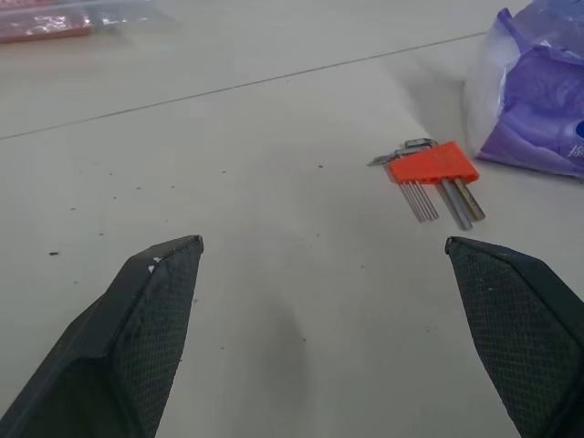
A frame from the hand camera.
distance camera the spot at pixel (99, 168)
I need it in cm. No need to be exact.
20 centimeters
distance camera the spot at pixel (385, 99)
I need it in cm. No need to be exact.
26 centimeters
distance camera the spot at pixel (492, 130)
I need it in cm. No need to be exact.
21 centimeters
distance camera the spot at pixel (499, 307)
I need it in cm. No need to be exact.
8 centimeters
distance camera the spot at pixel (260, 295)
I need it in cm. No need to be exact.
15 centimeters
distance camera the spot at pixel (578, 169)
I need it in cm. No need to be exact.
21 centimeters
